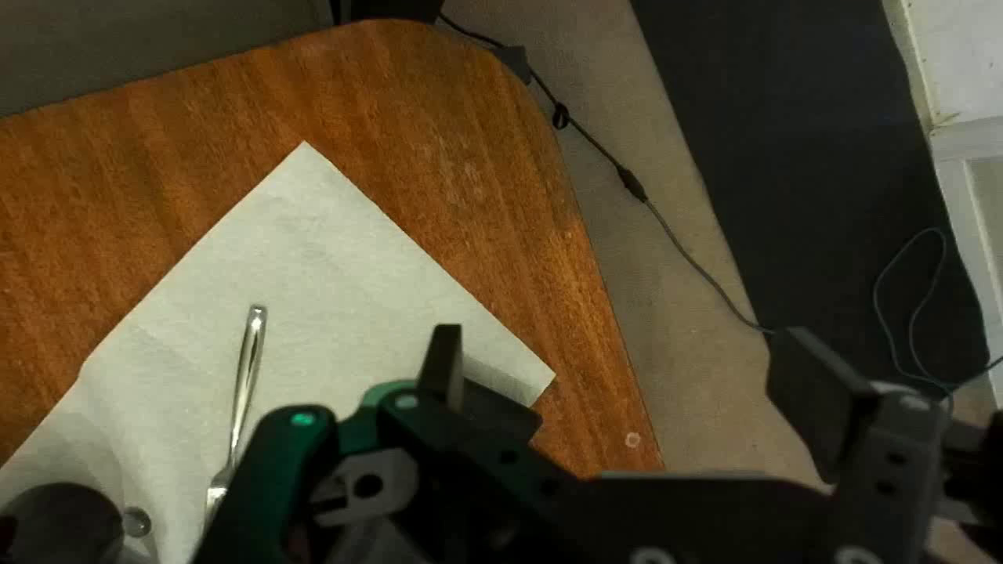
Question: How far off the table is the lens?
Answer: 0.466 metres

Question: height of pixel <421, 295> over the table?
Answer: 0.000 metres

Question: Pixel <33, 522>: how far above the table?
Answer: 0.035 metres

